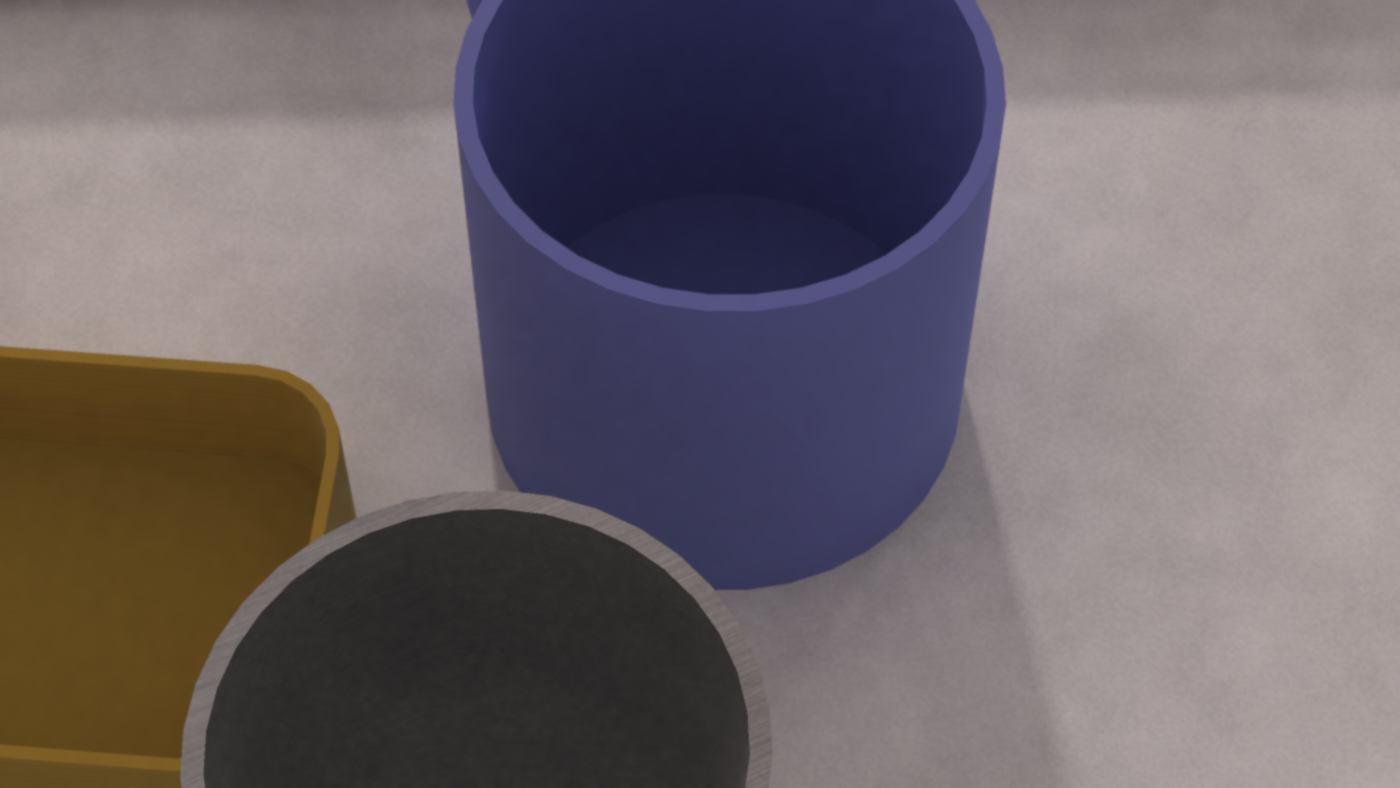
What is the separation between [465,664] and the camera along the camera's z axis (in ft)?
1.353

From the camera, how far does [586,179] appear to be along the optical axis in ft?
1.652

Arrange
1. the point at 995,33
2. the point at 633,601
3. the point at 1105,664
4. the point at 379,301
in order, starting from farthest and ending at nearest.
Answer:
the point at 995,33, the point at 379,301, the point at 1105,664, the point at 633,601

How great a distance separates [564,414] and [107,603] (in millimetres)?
90

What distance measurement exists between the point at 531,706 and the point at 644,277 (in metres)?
0.115

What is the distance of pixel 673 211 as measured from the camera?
1.704 ft

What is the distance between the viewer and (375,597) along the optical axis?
39.3cm

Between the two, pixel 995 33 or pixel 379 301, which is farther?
pixel 995 33

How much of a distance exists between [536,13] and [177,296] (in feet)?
0.332

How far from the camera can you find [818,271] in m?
0.512

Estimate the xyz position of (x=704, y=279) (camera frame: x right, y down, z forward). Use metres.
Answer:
(0.001, -0.021, 0.511)

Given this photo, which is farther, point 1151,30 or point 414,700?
point 1151,30

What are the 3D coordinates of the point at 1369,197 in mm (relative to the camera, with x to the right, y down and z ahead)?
(128, -38, 527)

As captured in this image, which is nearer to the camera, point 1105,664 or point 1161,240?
point 1105,664

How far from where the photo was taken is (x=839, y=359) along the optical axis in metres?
0.426

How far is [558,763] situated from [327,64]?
0.572ft

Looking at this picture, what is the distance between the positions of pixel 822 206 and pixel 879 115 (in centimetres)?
3.6

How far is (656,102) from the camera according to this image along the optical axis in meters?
0.496

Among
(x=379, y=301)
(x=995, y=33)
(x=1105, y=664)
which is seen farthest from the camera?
(x=995, y=33)

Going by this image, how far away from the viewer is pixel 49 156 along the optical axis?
531 millimetres

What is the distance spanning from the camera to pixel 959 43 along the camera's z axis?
1.464 feet

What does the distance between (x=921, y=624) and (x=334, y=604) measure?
0.411 feet

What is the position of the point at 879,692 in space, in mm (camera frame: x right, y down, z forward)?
(30, 51, 469)
